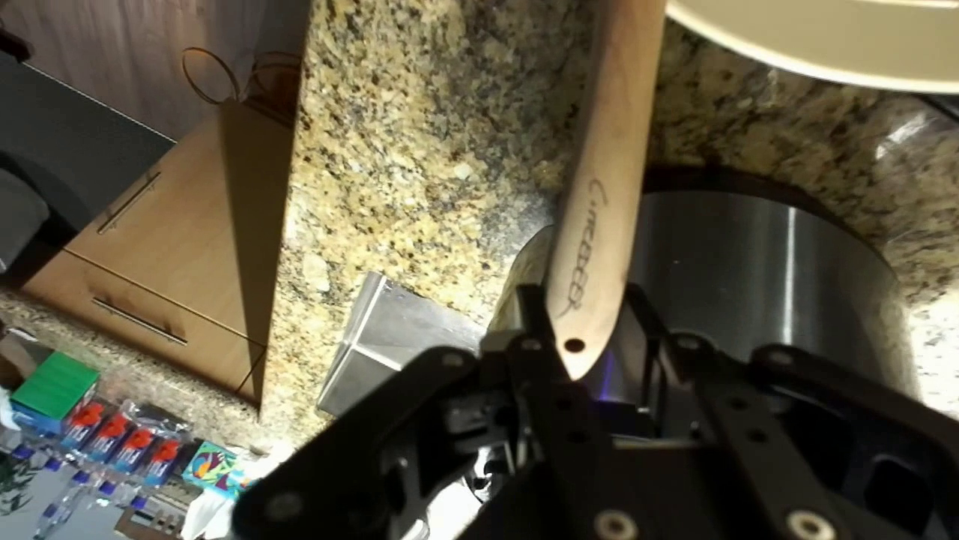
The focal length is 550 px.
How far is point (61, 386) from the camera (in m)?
1.16
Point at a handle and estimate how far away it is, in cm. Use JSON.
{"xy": [590, 257], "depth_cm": 14.9}
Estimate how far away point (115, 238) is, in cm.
121.4
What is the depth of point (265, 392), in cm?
94.6
